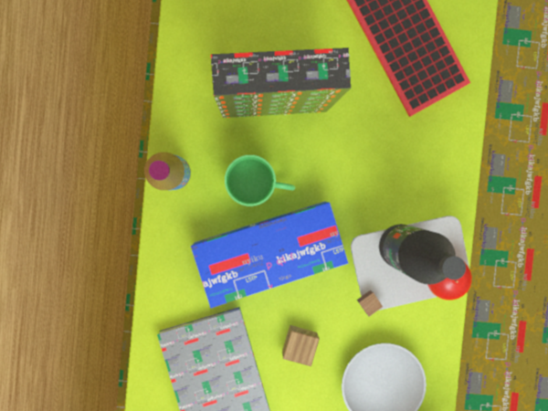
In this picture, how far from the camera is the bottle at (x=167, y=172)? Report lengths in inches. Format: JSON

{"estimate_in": 40.1}

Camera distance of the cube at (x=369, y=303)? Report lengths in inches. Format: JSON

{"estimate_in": 43.0}

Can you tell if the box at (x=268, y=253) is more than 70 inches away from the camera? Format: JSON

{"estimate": false}

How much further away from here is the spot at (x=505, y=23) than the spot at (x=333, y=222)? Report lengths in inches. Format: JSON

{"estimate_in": 32.4}

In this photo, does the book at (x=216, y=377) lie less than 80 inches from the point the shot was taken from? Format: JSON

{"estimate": true}

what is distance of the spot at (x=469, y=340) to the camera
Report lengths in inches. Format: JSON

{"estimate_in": 78.6}

